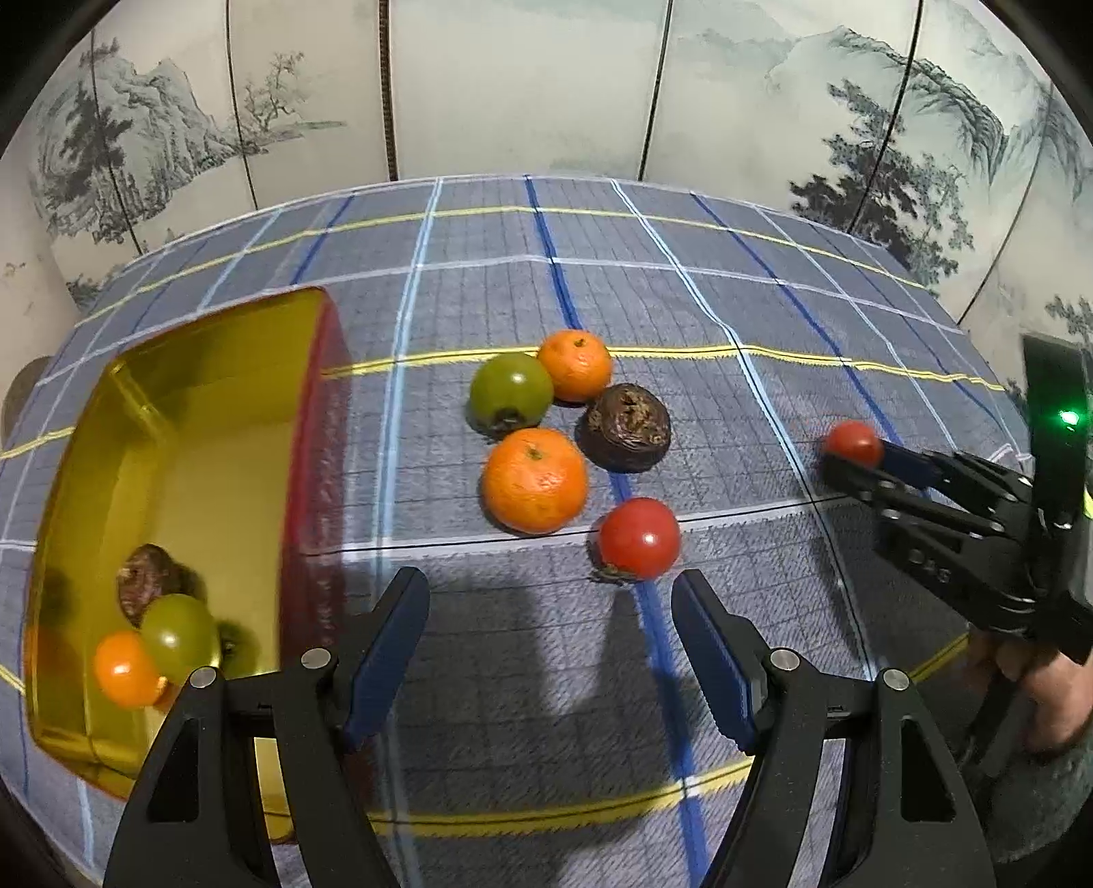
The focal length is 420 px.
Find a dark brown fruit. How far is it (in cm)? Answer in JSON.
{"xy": [629, 427], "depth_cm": 17.1}
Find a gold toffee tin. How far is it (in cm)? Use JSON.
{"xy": [205, 423], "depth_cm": 18.2}
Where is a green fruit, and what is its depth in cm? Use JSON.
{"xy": [512, 393], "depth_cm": 17.1}
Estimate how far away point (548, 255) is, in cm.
29.1
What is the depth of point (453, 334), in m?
0.231
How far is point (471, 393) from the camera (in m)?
0.179
